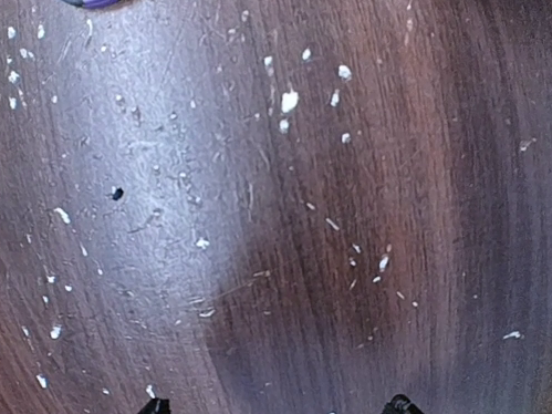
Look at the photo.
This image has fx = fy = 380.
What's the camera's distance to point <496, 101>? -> Maybe 8.6 cm.
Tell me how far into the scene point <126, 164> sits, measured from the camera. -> It's roughly 9.8 cm from the lens.
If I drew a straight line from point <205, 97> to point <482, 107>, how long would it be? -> Somewhere around 7.3 cm.
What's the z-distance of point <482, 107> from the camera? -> 8.6 cm, roughly.
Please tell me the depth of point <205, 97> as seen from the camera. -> 9.2 cm or so.
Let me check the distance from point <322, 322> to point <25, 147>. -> Straight line: 10.6 cm.
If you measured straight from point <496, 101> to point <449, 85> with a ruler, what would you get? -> It's about 1.4 cm.
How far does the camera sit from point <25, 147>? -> Around 9.9 cm.
